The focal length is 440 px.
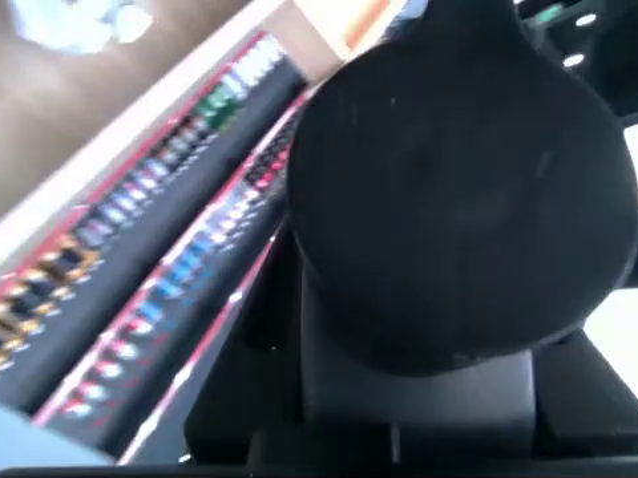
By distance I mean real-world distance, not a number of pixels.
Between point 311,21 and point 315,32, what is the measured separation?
0.021 meters

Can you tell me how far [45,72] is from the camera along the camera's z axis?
0.598m

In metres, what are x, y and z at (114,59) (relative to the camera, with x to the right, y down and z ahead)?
(-0.304, -0.270, 0.659)

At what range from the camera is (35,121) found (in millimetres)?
577

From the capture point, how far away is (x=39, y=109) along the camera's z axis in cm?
58.4

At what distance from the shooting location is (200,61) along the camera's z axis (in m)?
0.571

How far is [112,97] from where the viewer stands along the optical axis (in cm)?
64.5

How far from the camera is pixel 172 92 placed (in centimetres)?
53.7

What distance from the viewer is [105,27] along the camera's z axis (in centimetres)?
47.1

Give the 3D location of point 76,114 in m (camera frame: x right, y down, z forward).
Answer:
(-0.333, -0.172, 0.611)

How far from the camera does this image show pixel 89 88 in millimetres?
628

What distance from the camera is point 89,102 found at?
2.052 feet

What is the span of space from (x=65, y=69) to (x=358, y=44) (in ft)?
1.898

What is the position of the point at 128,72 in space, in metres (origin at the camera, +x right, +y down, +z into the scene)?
(-0.288, -0.254, 0.670)
